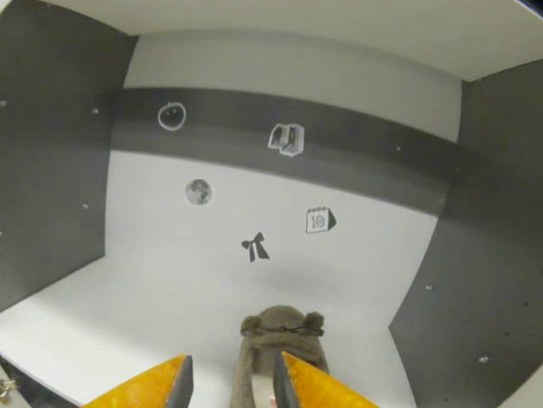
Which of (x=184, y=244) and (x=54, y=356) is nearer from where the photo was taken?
(x=54, y=356)

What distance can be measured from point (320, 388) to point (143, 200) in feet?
1.26

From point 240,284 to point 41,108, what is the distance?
38.6 centimetres

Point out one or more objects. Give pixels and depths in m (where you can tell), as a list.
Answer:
- shelf (111, 322): 0.265 m
- shoe (262, 401)

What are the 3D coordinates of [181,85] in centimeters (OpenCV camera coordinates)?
(-12.0, -20.0, 36.0)

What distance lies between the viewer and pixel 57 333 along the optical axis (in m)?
0.21

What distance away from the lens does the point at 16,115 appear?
0.19 meters

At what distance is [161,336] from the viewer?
0.27 m

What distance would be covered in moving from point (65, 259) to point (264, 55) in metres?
0.43

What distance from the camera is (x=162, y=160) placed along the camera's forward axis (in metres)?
0.38

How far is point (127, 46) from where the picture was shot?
0.33 metres

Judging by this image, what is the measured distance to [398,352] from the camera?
310mm

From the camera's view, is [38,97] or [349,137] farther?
[349,137]

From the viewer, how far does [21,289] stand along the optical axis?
0.741 ft

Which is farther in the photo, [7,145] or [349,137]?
[349,137]

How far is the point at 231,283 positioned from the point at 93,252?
235 mm

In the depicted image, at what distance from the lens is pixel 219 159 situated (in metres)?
0.38

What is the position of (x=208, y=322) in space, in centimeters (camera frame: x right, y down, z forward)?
(-7.7, 16.6, 31.4)
